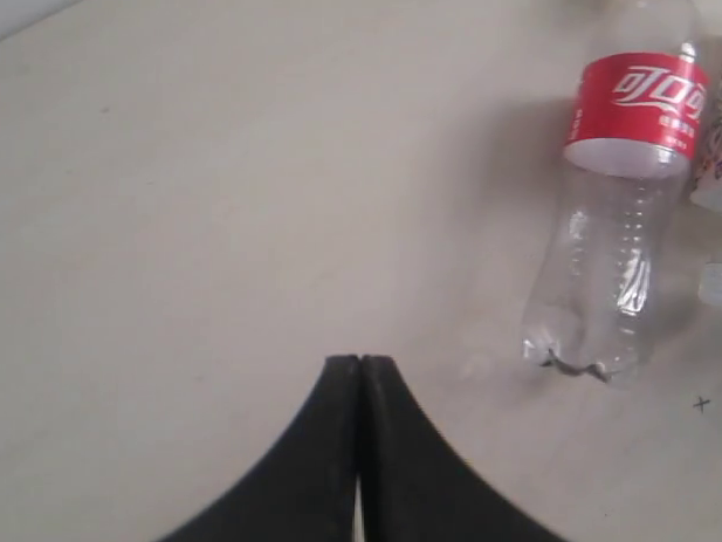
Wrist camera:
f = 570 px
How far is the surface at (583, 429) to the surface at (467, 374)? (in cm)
Approx. 7.0 cm.
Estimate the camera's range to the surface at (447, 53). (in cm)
Approx. 34.1 cm.
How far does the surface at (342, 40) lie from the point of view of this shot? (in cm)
Approx. 34.1 cm.
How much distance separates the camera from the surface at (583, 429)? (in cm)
Approx. 32.7 cm.
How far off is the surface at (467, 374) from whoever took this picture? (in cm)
Approx. 32.8 cm.
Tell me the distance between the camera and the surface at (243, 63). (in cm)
Approx. 33.9 cm.
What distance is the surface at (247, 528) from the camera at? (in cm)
Approx. 6.3 cm.
